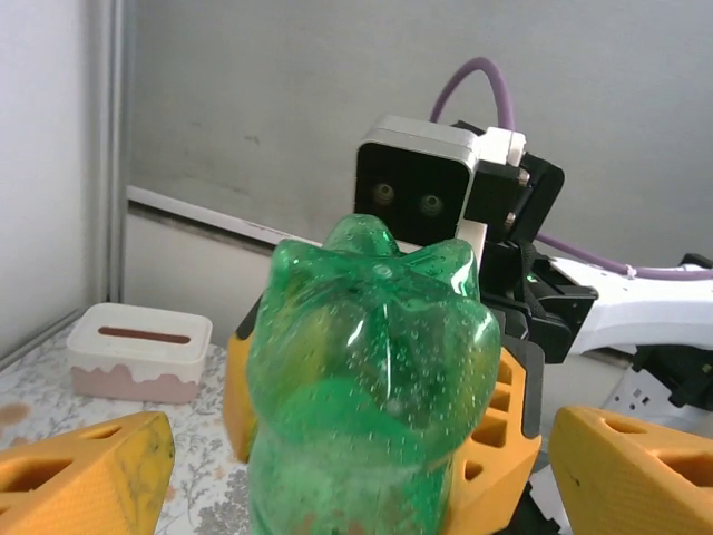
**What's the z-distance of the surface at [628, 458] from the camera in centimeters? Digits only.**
6.8

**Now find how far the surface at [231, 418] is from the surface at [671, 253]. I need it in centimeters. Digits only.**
81.2

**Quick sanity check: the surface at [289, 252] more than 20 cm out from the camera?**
no

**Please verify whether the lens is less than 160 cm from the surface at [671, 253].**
yes

